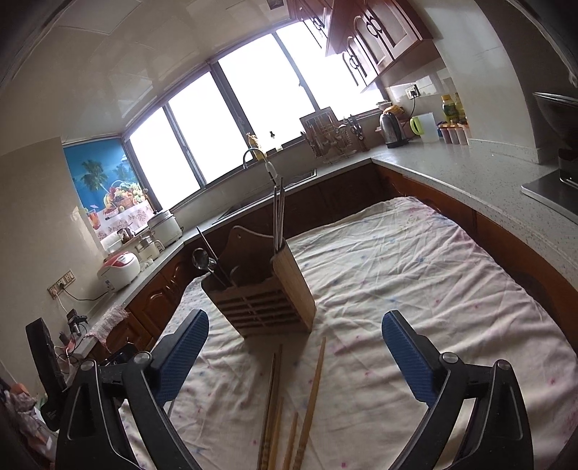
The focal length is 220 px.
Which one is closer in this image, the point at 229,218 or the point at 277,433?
the point at 277,433

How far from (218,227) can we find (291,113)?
1.204 metres

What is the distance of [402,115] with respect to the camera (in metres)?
1.291

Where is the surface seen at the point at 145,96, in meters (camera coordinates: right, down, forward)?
(-1.509, -1.543, 1.481)

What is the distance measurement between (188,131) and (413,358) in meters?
2.461

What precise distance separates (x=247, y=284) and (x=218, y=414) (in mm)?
210

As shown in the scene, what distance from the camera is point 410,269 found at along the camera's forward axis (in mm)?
349

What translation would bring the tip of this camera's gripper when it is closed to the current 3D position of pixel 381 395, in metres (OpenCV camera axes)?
(0.097, 0.127, 0.065)

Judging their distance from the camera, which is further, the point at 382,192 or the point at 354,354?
the point at 382,192

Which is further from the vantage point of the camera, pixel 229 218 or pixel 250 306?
pixel 229 218

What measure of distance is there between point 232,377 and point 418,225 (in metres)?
0.483

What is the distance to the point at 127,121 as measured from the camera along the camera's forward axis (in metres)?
1.685

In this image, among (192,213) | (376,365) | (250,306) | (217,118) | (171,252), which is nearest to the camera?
(376,365)

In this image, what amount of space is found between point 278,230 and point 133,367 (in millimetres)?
275

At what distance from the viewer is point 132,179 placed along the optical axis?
1.924 meters

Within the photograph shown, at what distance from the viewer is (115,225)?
1582 mm

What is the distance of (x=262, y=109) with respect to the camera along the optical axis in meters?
1.738

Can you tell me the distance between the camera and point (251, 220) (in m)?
1.413

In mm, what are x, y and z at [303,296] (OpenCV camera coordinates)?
(15, 77, 349)

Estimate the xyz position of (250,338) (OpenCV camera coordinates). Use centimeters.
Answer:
(-7.9, 16.7, 38.1)

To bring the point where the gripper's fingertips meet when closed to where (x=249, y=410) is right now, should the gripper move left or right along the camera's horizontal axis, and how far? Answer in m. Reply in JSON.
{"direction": "left", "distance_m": 0.063}

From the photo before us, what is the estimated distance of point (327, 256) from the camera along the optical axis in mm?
524

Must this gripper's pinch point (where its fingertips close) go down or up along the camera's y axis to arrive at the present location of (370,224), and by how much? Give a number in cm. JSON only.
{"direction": "up", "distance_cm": 9.8}

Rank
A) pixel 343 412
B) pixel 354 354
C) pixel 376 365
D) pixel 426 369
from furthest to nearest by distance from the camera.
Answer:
pixel 354 354
pixel 376 365
pixel 343 412
pixel 426 369

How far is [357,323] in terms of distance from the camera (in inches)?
12.20

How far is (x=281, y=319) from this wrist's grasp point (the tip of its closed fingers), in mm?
221

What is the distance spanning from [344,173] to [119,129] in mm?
2534
